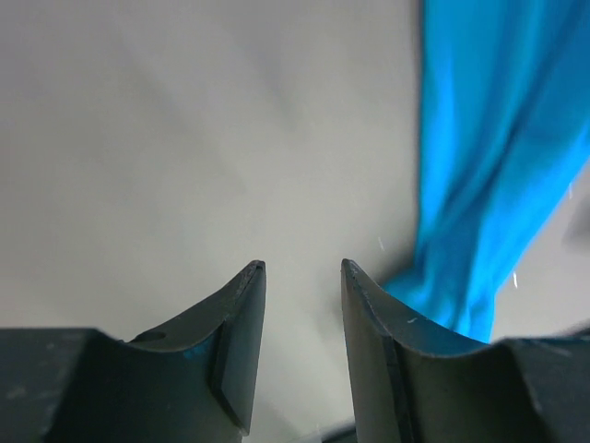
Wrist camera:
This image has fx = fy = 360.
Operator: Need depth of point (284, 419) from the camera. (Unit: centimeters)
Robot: About 38.2 centimeters from the camera.
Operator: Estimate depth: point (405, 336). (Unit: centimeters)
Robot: Approximately 7.3 centimeters.
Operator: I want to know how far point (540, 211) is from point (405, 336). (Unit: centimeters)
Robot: Roughly 25.2 centimeters.
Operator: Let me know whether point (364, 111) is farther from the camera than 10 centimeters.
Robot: Yes.
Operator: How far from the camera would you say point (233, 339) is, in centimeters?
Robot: 8.1 centimeters, roughly.
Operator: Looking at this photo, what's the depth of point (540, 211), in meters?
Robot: 0.266 meters.
